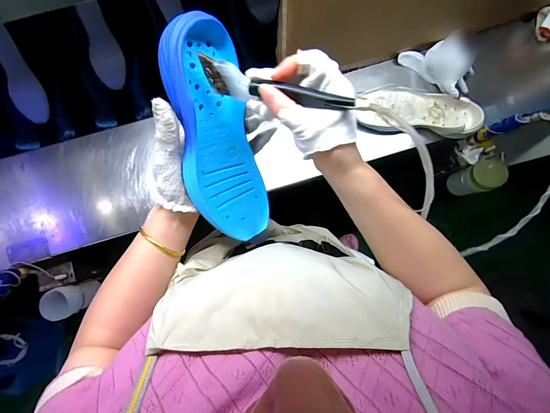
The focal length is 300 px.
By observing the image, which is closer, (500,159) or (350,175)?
(350,175)

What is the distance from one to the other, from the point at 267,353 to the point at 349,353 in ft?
0.198

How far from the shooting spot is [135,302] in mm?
337

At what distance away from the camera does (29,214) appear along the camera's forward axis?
0.669 metres

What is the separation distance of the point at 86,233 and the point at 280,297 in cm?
59.1

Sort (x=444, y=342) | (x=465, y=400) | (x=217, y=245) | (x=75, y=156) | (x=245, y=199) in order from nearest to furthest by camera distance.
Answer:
(x=465, y=400) → (x=444, y=342) → (x=245, y=199) → (x=217, y=245) → (x=75, y=156)

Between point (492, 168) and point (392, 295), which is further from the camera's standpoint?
point (492, 168)

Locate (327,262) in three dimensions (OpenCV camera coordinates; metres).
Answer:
(0.054, 0.057, 0.301)

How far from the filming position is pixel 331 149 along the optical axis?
0.906 ft

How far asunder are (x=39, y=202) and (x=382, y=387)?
0.778 m

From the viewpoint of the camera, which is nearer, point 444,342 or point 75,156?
point 444,342

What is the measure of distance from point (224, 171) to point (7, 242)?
0.627 metres

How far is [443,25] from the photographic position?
26.29 inches

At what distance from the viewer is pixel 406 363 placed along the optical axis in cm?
20.2

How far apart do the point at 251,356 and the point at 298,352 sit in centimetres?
3.6

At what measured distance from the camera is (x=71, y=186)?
2.194 ft

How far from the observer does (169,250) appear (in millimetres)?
359

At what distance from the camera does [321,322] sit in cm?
23.0

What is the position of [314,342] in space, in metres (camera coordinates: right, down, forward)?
(0.029, 0.100, 0.219)

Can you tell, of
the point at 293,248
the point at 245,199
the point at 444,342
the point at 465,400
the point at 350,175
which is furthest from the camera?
the point at 245,199

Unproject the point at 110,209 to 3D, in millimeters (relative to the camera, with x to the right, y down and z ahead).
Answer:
(-369, 7, 664)

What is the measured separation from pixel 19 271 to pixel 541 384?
86.0 centimetres

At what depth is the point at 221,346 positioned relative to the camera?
0.224m
